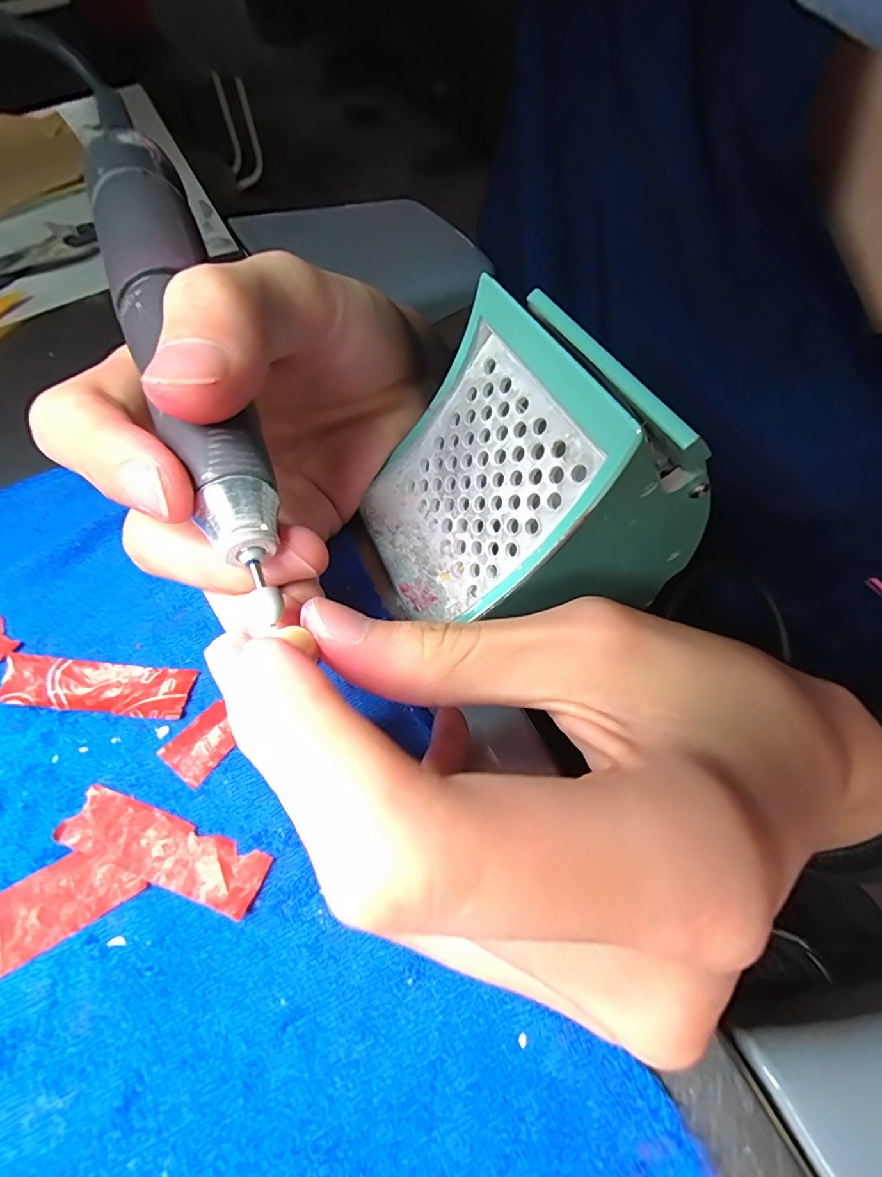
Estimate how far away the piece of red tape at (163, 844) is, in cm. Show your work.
Opposite edges: (72, 817), (257, 895)
Physical size ≈ 5.5 cm
Size in pixels = √((257 - 72)² + (895 - 817)²) = 201 px
Focal length ≈ 500 px
Depth = focal length · physical size / size in pixels = 500 · 5.5 / 201 = 13.7 cm
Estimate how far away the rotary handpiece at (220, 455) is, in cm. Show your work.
Opposite edges: (115, 93), (274, 621)
Physical size ≈ 14.5 cm
Size in pixels = √((274 - 115)² + (621 - 93)²) = 551 px
Depth = focal length · physical size / size in pixels = 500 · 14.5 / 551 = 13.2 cm
